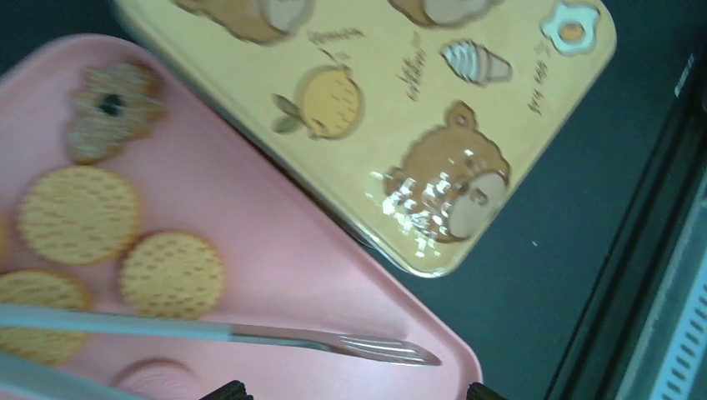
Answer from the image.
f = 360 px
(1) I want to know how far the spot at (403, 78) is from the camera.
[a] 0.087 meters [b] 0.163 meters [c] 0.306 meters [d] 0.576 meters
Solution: [b]
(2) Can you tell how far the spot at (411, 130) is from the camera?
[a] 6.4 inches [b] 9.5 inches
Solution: [a]
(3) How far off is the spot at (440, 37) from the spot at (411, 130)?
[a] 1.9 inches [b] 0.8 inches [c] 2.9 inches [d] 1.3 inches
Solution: [a]
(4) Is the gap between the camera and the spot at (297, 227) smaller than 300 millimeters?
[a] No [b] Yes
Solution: [b]
